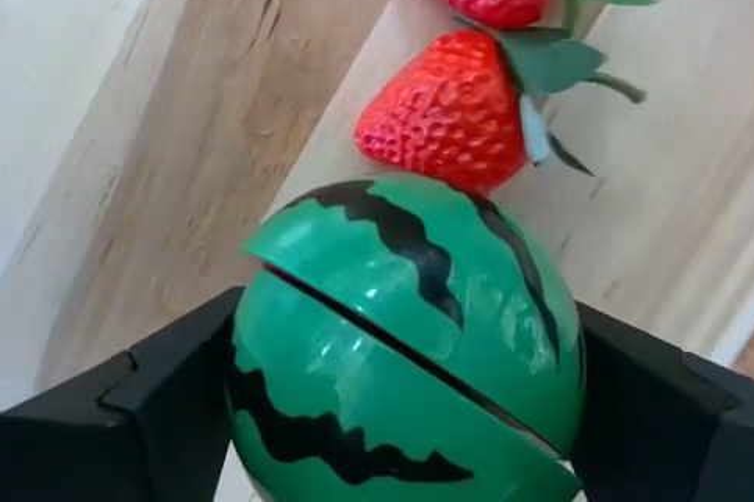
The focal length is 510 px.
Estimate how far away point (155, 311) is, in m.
0.119
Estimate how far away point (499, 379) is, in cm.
6.6
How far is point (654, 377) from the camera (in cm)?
6.8
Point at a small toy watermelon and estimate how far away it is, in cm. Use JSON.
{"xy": [405, 379], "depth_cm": 6.5}
